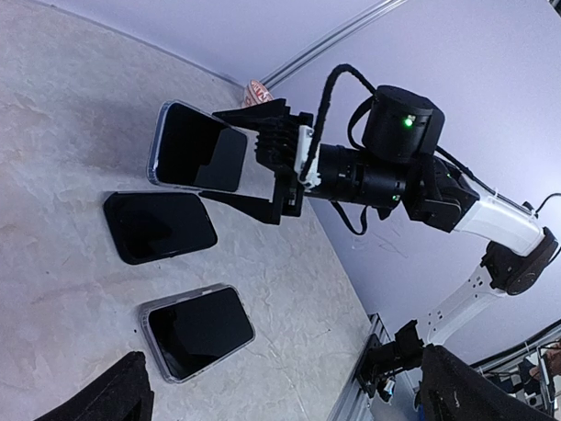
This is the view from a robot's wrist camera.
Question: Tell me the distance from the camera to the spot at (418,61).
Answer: 0.756 metres.

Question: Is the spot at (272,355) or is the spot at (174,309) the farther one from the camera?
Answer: The spot at (272,355).

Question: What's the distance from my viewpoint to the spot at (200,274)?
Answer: 0.370 metres.

